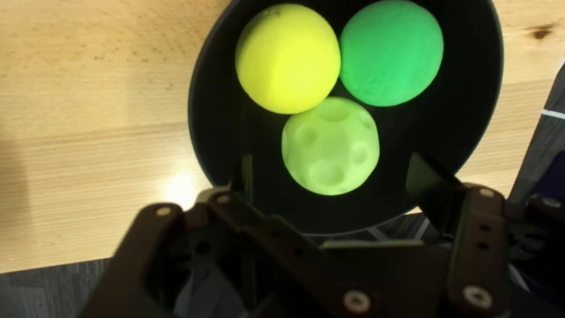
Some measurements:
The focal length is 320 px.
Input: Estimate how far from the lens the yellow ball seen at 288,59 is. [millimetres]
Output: 167 millimetres
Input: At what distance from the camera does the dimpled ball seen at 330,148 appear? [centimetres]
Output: 19.0 centimetres
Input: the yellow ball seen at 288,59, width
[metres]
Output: 0.058 metres
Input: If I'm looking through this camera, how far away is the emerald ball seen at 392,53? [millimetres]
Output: 172 millimetres
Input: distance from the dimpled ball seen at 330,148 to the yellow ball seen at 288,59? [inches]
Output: 2.2 inches
